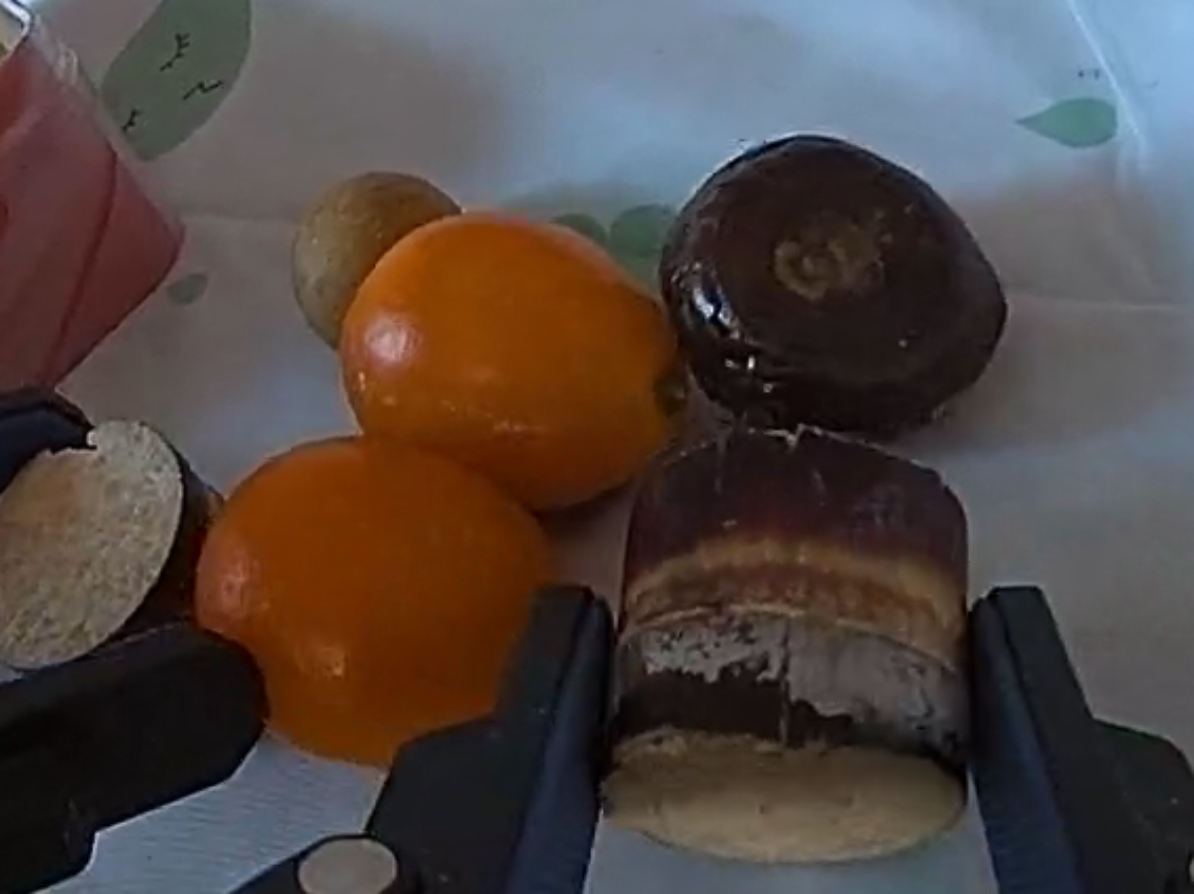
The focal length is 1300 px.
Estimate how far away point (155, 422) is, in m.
0.180
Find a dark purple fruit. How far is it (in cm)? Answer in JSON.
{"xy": [827, 292], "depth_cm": 14.2}
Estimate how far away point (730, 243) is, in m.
0.146
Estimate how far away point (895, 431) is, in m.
0.149
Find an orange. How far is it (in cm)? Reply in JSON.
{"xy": [359, 568], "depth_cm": 12.0}
